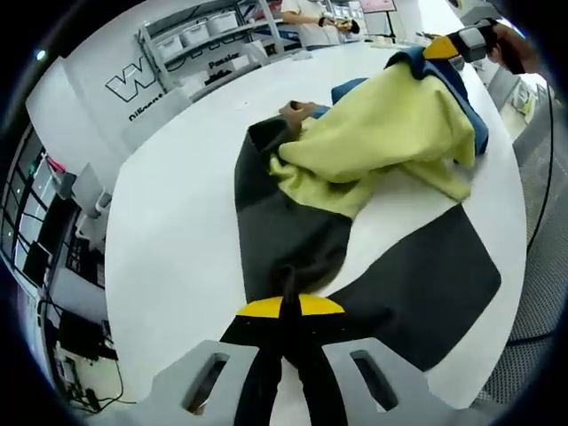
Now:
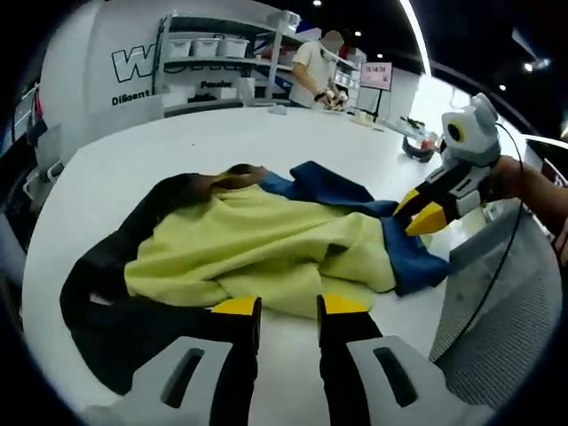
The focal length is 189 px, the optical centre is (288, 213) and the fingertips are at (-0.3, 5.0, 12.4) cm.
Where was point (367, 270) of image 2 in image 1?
[457, 144]
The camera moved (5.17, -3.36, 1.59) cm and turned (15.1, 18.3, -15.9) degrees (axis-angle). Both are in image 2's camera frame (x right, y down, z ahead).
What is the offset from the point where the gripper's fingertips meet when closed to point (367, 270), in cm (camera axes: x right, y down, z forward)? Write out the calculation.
Same point in image 1: (457, 144)
Lens distortion: too large to triangulate
Depth ≈ 16.9 cm
Right of the camera ≈ 7.9 cm
Down from the camera ≈ 5.7 cm
From the fingertips = (right, down, depth) − fingertips = (7.9, 5.7, 16.9) − (-0.3, 5.0, 12.4) = (8.2, 0.7, 4.5) cm
Is that point where the fingertips would close? no
